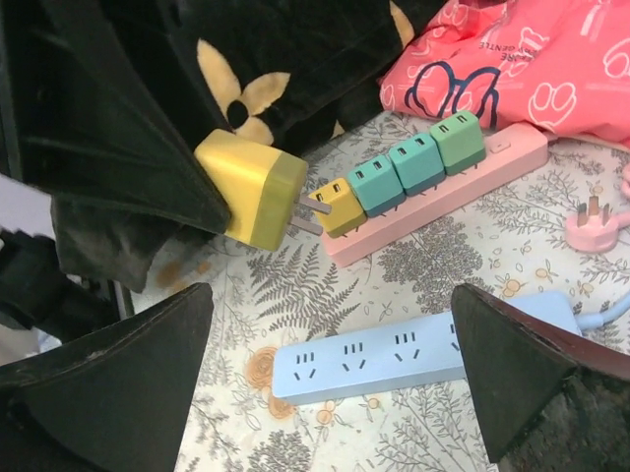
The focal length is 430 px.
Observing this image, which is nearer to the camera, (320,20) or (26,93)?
(26,93)

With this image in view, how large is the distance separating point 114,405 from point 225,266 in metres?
0.418

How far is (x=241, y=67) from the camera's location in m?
0.462

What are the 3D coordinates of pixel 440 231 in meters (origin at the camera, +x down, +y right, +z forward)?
(-0.004, 0.119, 0.399)

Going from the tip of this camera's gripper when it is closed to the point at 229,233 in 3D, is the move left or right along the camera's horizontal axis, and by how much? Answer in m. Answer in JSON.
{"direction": "left", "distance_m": 0.044}

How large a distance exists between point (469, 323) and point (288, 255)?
347mm

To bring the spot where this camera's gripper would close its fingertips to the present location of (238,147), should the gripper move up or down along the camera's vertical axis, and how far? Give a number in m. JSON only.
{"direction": "up", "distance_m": 0.057}

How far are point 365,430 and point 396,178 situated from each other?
0.695 ft

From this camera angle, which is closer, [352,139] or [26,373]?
[26,373]

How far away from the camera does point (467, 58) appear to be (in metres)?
0.443

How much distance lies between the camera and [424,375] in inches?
11.79

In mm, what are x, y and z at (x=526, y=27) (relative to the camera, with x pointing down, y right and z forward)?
(-215, 217, 426)

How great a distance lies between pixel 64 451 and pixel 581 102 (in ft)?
1.373

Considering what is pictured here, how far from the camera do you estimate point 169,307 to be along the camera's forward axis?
0.389 ft

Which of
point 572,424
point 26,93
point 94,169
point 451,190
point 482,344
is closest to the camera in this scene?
point 572,424

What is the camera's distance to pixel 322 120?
0.522 m

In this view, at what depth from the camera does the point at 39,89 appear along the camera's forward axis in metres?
0.152

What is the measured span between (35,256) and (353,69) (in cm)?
39.7

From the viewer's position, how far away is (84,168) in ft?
0.580

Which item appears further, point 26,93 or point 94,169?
point 94,169

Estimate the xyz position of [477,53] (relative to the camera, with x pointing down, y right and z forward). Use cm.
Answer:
(-19.1, 17.1, 43.8)

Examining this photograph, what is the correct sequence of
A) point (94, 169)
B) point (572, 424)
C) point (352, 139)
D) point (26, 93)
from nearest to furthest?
point (572, 424)
point (26, 93)
point (94, 169)
point (352, 139)

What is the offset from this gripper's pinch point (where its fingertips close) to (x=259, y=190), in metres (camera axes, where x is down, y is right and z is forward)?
(-0.039, -0.028, 0.025)

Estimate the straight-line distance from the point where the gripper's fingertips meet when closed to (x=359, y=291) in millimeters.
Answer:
252

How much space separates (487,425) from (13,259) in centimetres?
47.1

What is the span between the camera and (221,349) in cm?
42.6

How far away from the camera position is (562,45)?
0.378 m
